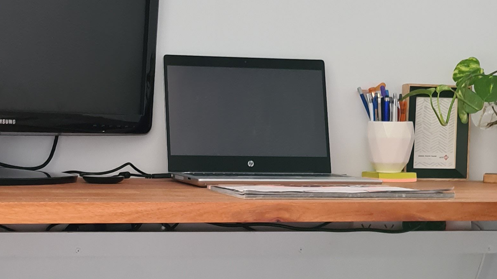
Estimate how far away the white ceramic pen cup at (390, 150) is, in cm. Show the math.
Edge pixels: (391, 121), (391, 173)
True size ~ 9.3 cm
Apparent size = 173 - 121 = 52 px
Focal length ~ 970 px
Distance = focal length * true size / apparent size = 970 * 9.3 / 52 = 173.5 cm
